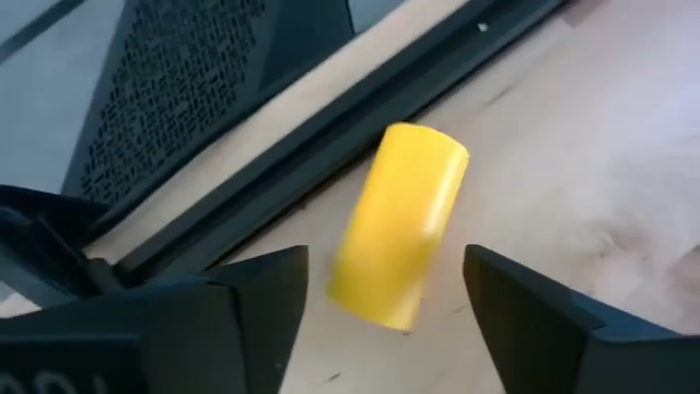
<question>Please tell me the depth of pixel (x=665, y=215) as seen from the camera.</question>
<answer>About 0.12 metres</answer>
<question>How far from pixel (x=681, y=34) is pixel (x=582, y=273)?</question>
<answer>About 0.10 metres</answer>
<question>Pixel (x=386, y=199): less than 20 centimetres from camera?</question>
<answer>Yes</answer>
